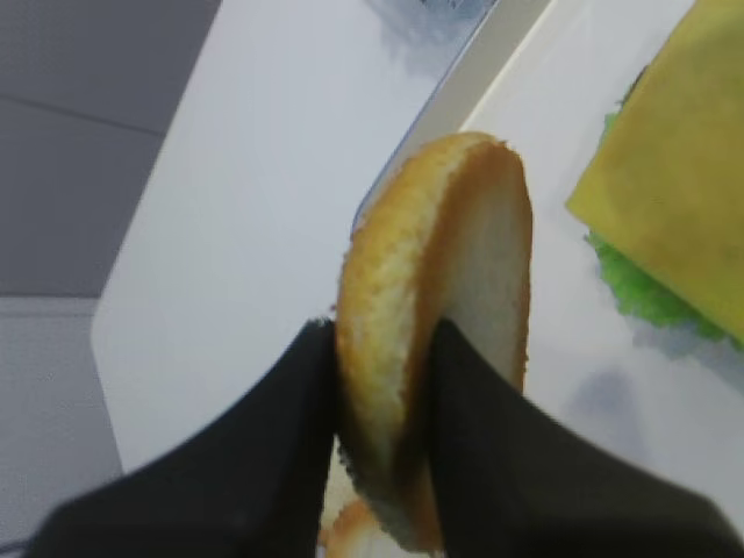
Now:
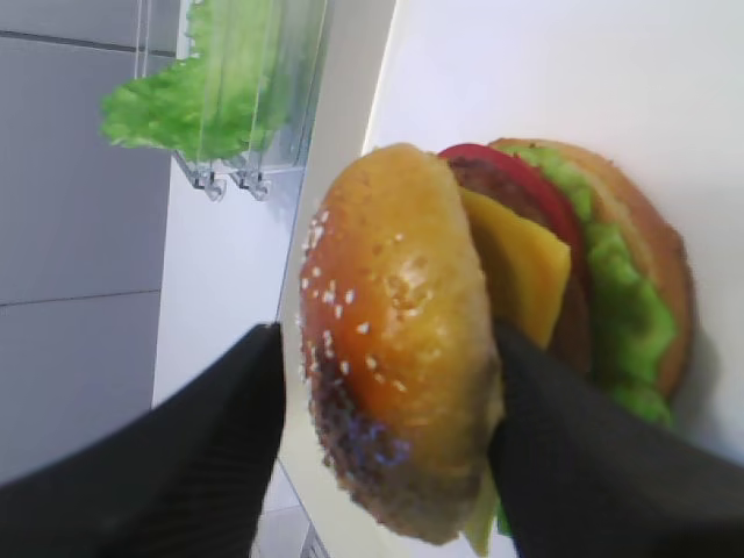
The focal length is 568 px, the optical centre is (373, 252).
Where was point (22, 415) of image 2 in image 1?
out of view
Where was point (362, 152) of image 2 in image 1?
[551, 5]
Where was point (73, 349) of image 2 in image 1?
[9, 159]
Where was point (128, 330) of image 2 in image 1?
[71, 158]
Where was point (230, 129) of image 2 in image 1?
out of view
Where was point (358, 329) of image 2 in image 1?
out of view
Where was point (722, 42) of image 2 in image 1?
out of view
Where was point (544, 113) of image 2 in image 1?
out of view
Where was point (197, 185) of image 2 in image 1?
out of view
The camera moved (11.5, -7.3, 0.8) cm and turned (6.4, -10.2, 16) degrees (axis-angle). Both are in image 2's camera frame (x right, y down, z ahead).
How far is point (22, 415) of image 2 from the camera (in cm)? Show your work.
In image 1: out of view, so can't triangulate
Depth ≈ 106.2 cm
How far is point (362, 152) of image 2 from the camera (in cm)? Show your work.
In image 1: (551, 5)
Lens distortion: small
With the camera's turn undone = (551, 5) rotated by (-6.4, 10.2, -16) degrees = (587, 11)
Shift in x = 587 − 362 = 225 px
Pixels from centre = 587 − 373 = 214 px
Depth = (focal length × move right − pixels from centre × move ahead) ÷ shift = (568 × 11.5 − 214 × 0.8) ÷ 225 = (6532 − 171.2) ÷ 225 = 6360.8 ÷ 225 = 28.3 cm
